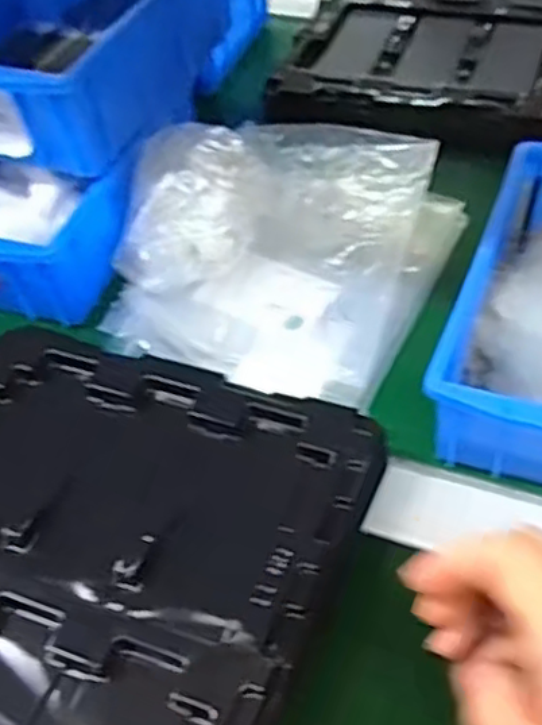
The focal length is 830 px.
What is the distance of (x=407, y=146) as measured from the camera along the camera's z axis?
560 millimetres

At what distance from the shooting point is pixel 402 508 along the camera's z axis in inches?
16.17

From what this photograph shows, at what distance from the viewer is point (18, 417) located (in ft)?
1.436

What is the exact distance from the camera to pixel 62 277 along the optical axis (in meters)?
0.492

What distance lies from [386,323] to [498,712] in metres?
0.271

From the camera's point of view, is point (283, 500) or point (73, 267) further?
point (73, 267)

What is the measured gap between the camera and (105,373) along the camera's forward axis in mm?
436

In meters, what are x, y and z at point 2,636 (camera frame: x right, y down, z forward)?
(-0.115, 0.118, 0.354)

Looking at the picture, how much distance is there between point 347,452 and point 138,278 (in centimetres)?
17.2

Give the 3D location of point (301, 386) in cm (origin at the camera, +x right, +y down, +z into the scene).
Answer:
(1.7, 1.4, 46.0)

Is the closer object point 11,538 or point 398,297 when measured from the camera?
point 11,538

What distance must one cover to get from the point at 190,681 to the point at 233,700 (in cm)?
2.0

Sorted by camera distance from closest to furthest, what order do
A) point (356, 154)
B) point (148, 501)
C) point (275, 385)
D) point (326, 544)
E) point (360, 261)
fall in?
point (326, 544) < point (148, 501) < point (275, 385) < point (360, 261) < point (356, 154)

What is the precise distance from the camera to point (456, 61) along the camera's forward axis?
630 millimetres

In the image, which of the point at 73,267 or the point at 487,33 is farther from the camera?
the point at 487,33

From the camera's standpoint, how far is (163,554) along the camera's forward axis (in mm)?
372

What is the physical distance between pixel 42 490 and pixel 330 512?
142 millimetres

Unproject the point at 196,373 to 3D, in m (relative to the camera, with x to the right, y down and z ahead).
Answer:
(-0.038, 0.006, 0.430)

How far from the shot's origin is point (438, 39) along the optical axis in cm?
64.9

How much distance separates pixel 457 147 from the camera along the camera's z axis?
1.831ft

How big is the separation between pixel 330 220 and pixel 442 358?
0.181 meters

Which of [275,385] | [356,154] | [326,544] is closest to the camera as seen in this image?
[326,544]

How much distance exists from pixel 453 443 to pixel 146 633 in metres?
0.170
